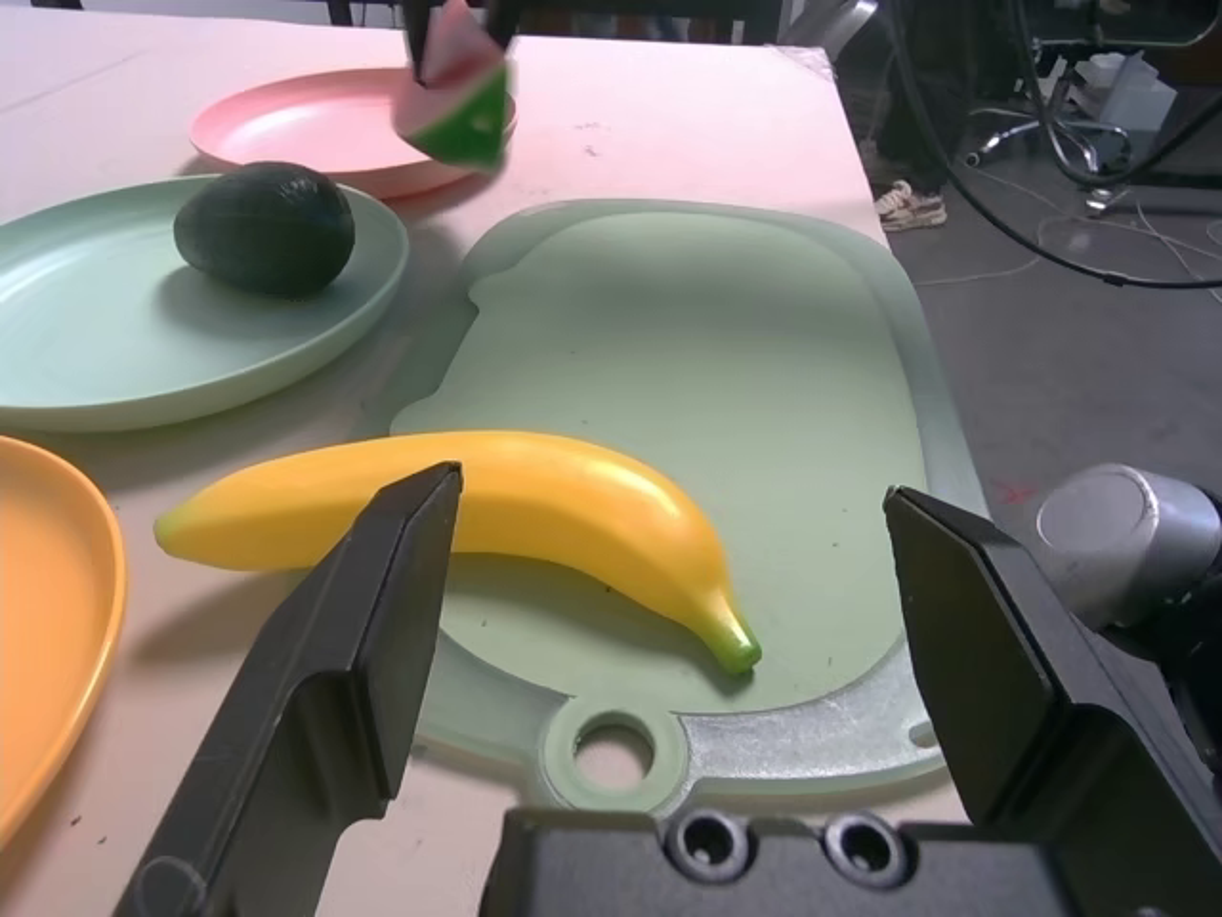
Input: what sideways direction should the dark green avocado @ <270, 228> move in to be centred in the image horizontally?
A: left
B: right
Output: B
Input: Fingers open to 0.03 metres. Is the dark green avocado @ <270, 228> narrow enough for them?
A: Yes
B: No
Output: B
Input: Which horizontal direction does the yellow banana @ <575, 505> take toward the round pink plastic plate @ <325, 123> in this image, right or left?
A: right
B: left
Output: B
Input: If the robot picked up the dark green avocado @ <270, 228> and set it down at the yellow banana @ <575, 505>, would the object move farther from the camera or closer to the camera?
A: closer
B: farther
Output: A
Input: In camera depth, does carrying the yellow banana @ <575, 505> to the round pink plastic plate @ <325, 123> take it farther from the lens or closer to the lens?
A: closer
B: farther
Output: B
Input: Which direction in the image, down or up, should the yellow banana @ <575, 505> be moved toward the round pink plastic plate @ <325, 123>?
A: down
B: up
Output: B
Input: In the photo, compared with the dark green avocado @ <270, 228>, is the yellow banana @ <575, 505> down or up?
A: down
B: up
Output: A
